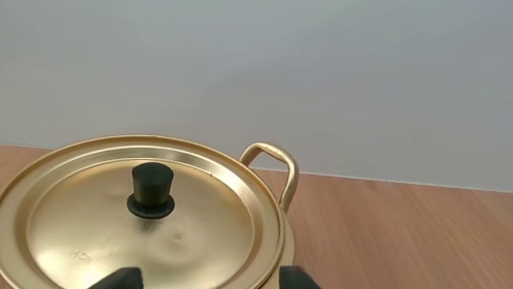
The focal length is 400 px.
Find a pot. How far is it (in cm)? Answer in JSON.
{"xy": [179, 211], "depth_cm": 23.7}
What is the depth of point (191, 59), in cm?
37.8
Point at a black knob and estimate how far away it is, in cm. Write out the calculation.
Location: (149, 202)
Edge pixels: (150, 162), (150, 218)
Span in pixels = 218 - 162 = 56 px
Real span ≈ 3.1 cm
Depth = focal length · real span / span in pixels = 400 · 3.1 / 56 = 22.1 cm
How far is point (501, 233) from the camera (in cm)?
40.5
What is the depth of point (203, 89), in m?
0.396
